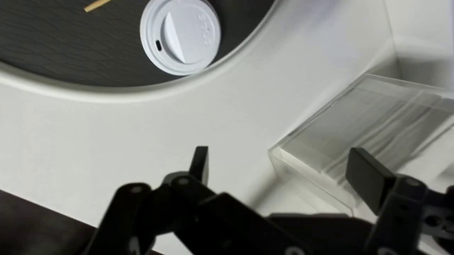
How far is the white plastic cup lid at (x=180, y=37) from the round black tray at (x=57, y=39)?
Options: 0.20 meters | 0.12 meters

0.12 meters

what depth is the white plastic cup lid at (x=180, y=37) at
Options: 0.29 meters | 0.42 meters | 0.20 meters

0.29 meters

